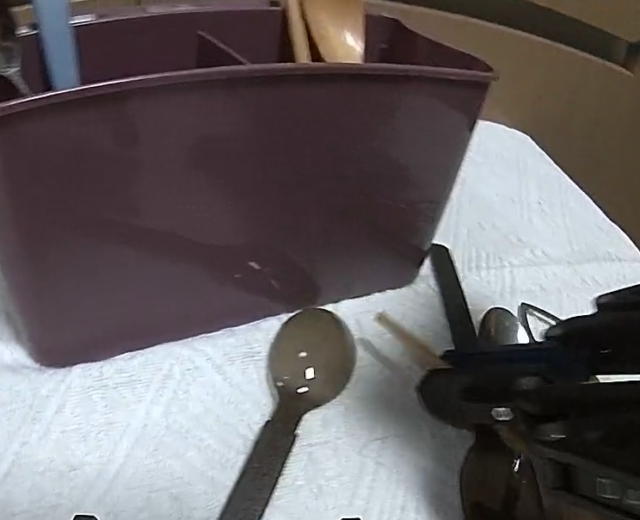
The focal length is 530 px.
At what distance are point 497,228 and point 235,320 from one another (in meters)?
0.173

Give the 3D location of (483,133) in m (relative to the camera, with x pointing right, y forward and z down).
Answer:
(0.128, 0.394, -0.102)

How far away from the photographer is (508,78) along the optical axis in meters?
0.397

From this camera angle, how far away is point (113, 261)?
0.153 meters

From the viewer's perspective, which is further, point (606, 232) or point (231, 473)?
point (606, 232)

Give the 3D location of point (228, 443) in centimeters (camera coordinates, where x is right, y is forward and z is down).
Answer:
(-2.9, 16.1, 5.9)

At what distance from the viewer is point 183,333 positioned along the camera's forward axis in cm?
18.7

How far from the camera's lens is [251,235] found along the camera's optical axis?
174mm

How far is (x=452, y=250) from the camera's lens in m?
0.269

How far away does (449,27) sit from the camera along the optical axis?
35.4 cm

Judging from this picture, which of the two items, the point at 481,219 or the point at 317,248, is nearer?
the point at 317,248

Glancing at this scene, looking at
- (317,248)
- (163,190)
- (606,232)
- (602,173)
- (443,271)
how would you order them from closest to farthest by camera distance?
(163,190) < (317,248) < (443,271) < (606,232) < (602,173)

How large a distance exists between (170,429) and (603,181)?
0.521m

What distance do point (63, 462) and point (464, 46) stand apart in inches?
14.65

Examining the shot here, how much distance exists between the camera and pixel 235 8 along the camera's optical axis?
0.198m

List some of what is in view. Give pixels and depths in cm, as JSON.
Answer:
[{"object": "light blue handle", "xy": [53, 21], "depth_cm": 15.8}, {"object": "black-handled spoon", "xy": [312, 352], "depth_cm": 19.6}, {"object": "purple utensil caddy", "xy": [212, 193], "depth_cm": 15.6}]

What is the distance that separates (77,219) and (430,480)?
13.9 cm

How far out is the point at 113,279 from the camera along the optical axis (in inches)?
6.15
